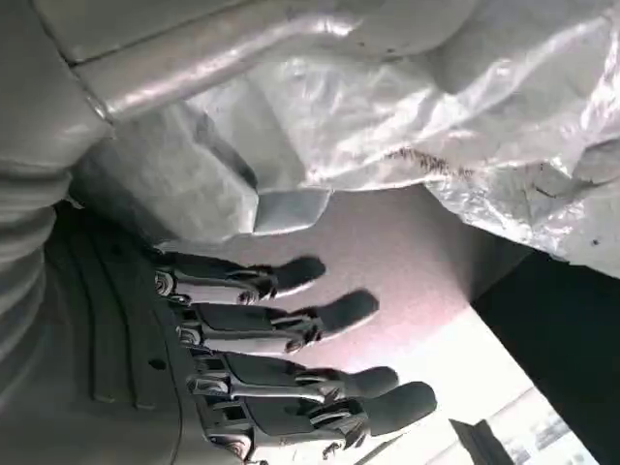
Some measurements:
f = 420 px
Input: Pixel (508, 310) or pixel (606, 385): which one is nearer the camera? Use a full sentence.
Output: Between pixel (606, 385) and pixel (508, 310), the nearer to the camera turns out to be pixel (606, 385).
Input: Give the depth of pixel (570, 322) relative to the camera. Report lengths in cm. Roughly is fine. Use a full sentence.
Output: The camera depth at pixel (570, 322) is 25 cm.
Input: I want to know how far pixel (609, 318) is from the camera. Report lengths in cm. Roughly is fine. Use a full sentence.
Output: The depth of pixel (609, 318) is 24 cm.
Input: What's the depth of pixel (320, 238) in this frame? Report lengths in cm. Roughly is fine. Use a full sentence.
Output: The camera sees pixel (320, 238) at a depth of 21 cm.
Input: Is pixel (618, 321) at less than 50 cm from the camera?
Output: yes
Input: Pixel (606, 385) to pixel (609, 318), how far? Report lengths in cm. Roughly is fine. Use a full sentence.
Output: As the crow flies, pixel (606, 385) to pixel (609, 318) is 4 cm.
